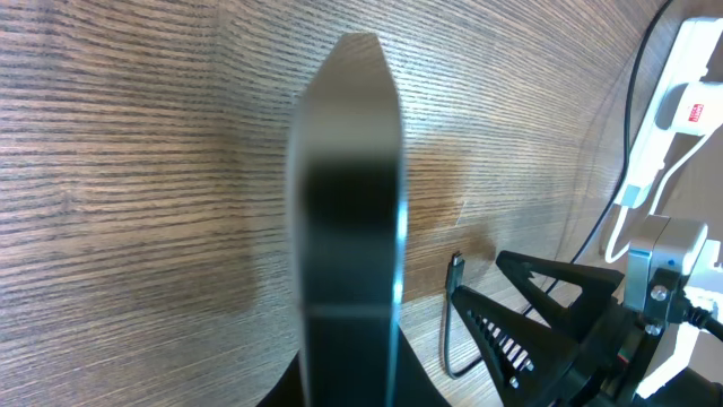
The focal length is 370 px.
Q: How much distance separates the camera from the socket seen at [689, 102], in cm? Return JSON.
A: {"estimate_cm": 35.5}
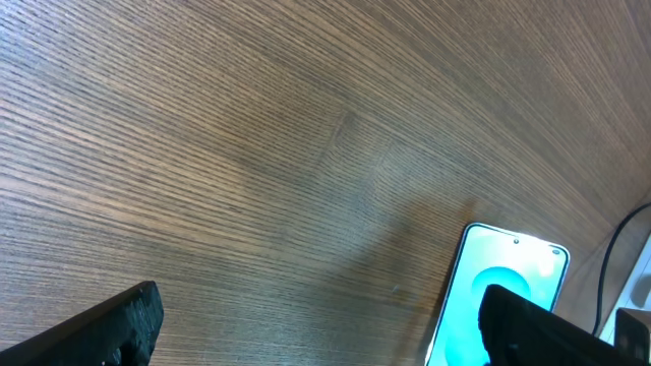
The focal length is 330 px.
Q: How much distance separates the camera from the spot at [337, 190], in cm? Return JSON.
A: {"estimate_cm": 19.3}
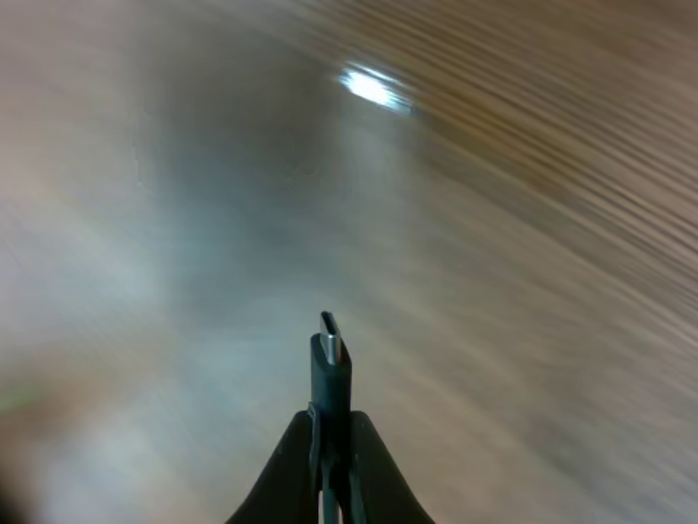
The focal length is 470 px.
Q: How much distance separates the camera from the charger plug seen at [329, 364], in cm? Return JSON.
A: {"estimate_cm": 9.1}
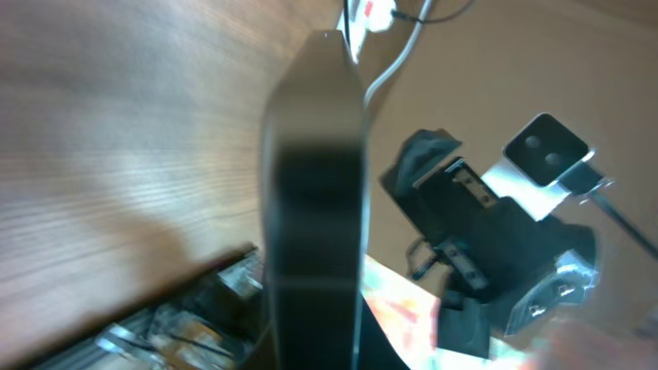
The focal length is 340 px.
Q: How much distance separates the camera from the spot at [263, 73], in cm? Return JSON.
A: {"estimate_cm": 38.8}
